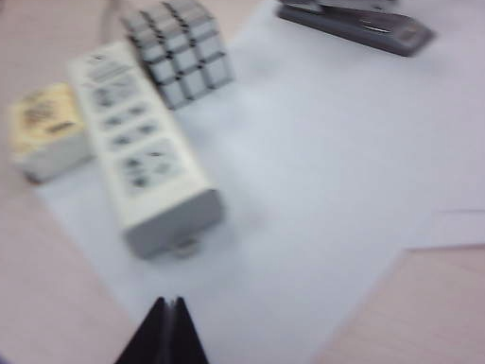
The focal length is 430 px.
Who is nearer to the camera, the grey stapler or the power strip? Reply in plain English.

The power strip is closer.

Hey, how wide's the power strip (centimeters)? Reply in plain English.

5.2 centimetres, roughly.

